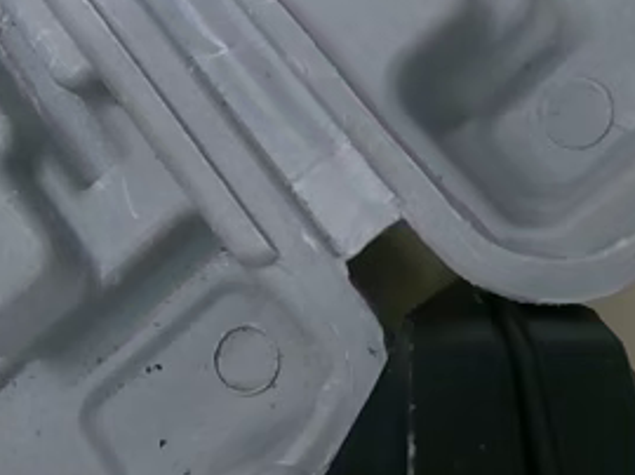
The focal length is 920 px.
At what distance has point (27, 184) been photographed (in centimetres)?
10.6

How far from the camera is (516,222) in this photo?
8.9 centimetres

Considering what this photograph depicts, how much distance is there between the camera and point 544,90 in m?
0.096

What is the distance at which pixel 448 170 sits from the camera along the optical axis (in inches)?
3.56

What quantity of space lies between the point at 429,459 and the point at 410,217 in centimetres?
2.8

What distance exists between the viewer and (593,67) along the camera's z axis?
9.6 centimetres

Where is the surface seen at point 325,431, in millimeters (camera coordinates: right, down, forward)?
(1, 18, 86)

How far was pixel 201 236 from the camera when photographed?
10.6 centimetres

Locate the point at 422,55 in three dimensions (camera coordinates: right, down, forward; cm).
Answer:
(1.1, -1.8, 9.3)

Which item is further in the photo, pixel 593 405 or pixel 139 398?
pixel 139 398

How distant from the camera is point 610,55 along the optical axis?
0.096m

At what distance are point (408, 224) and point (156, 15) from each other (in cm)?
3.4

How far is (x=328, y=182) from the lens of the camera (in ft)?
0.294

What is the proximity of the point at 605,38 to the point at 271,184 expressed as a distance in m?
0.039

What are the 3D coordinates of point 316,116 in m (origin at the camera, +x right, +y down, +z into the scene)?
(0.000, -0.012, 0.091)

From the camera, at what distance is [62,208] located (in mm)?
108

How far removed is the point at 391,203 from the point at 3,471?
0.059 m
